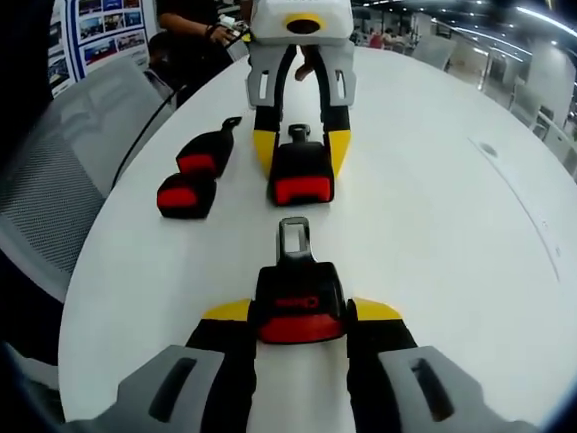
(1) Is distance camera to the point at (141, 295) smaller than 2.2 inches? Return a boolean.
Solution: False
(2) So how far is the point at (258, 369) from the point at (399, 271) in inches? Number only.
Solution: 4.7
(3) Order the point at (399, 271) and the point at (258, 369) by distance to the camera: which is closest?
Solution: point at (258, 369)
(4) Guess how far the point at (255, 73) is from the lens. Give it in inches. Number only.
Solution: 6.0
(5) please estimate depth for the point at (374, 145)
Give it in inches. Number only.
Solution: 9.5
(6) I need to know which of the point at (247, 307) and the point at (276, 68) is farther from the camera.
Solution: point at (276, 68)
